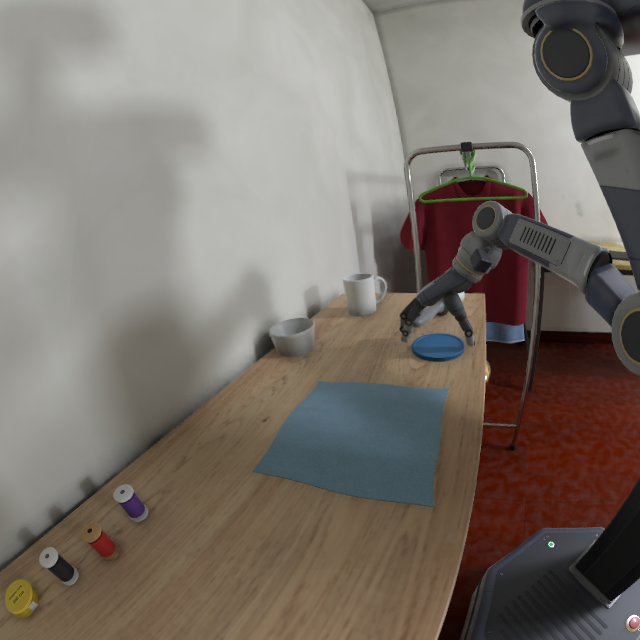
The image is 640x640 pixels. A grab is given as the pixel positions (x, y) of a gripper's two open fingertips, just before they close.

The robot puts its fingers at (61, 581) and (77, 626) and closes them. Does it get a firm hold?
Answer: No

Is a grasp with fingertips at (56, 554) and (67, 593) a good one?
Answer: Yes

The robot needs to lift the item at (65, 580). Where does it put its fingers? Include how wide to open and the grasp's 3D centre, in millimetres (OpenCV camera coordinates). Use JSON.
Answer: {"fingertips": [[53, 585], [75, 557]], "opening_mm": 49, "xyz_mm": [-282, 278, 188]}

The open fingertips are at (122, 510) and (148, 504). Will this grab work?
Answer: Yes

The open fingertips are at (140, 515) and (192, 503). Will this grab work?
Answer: No

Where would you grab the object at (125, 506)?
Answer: [[120, 519], [149, 497]]

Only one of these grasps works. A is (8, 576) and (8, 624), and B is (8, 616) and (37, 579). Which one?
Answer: B

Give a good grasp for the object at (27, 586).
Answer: [[12, 621], [36, 578]]

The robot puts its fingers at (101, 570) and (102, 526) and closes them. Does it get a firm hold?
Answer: Yes

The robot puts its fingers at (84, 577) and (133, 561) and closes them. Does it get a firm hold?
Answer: No

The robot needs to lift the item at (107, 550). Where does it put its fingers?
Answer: [[91, 559], [118, 533]]

